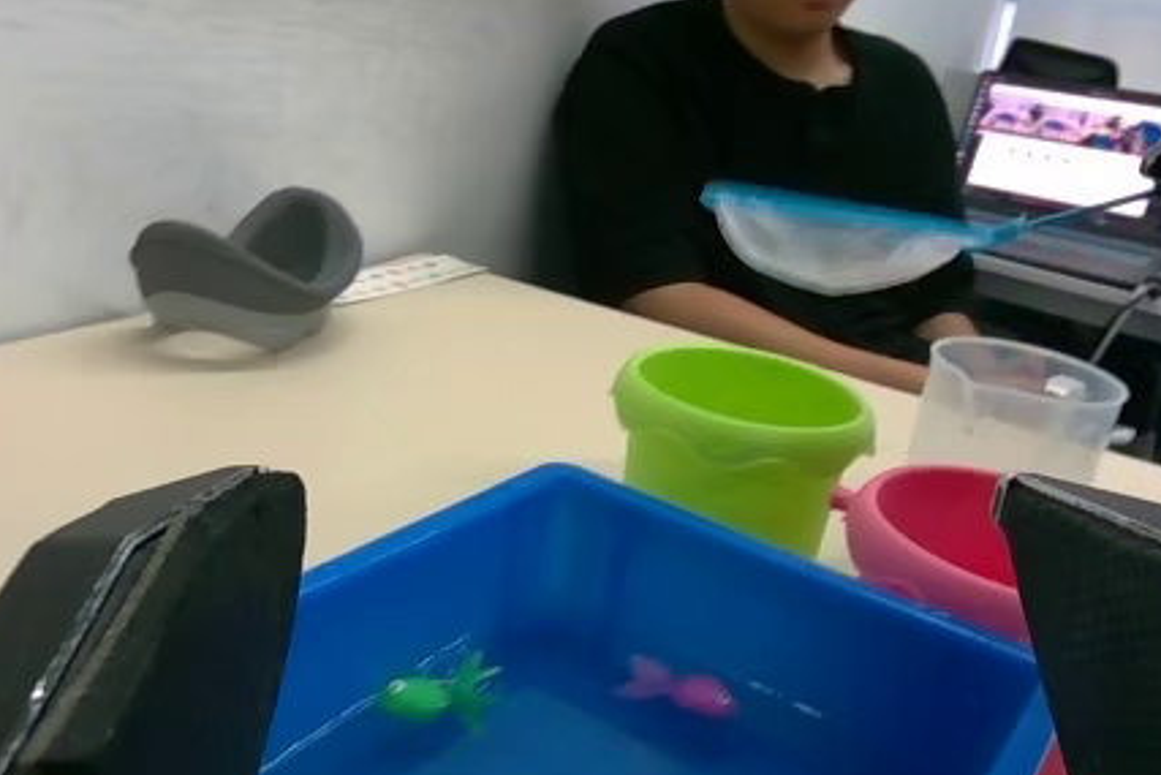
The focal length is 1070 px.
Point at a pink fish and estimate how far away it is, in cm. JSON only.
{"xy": [694, 692], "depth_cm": 38.7}
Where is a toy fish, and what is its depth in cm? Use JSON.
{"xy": [422, 702], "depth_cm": 35.6}
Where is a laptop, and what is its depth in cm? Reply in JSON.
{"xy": [1050, 148], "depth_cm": 148.9}
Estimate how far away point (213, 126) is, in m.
0.771
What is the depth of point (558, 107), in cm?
110.7
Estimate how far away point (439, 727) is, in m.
0.357
